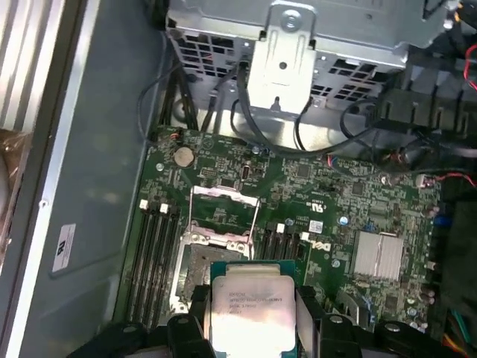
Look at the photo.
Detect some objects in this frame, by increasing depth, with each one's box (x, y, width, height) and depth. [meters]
- black cable: [237, 64, 137, 94], 0.237 m
- black cable: [136, 63, 45, 83], 0.271 m
- silver heatsink: [353, 231, 51, 49], 0.288 m
- black cable: [339, 98, 38, 53], 0.293 m
- black memory slot: [257, 229, 16, 31], 0.293 m
- black memory slot: [285, 233, 15, 27], 0.294 m
- black memory slot: [265, 230, 12, 30], 0.294 m
- green motherboard: [115, 127, 325, 203], 0.295 m
- black memory slot: [128, 215, 30, 106], 0.296 m
- black memory slot: [135, 214, 32, 109], 0.296 m
- black memory slot: [142, 217, 28, 110], 0.297 m
- black memory slot: [151, 216, 27, 111], 0.297 m
- black memory slot: [127, 213, 23, 106], 0.299 m
- black cable: [176, 65, 22, 65], 0.320 m
- black cable: [200, 96, 16, 36], 0.321 m

